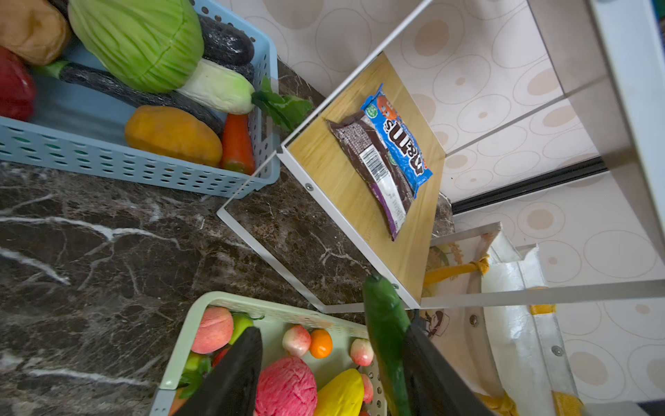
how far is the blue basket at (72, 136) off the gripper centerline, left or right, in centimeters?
left 17.9
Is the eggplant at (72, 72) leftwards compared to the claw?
Yep
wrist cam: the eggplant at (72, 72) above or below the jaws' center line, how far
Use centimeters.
up 9.7
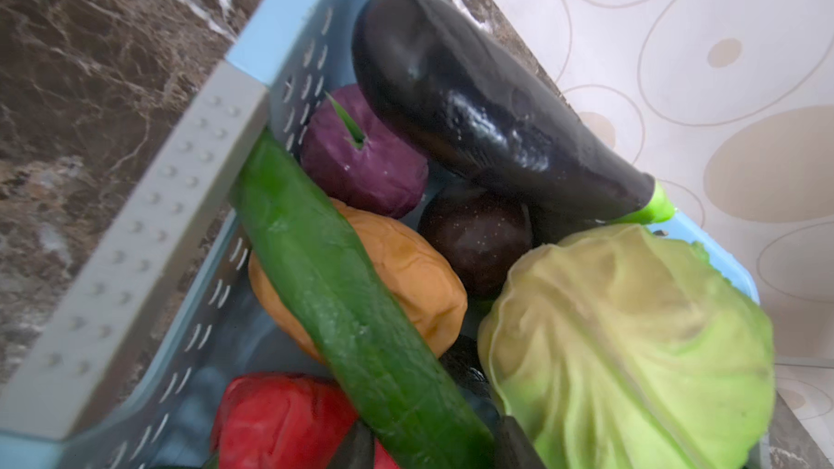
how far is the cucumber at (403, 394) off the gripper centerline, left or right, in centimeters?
left 0.6
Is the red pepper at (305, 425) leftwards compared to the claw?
Yep
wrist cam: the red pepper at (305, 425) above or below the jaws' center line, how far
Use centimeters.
up 1.1
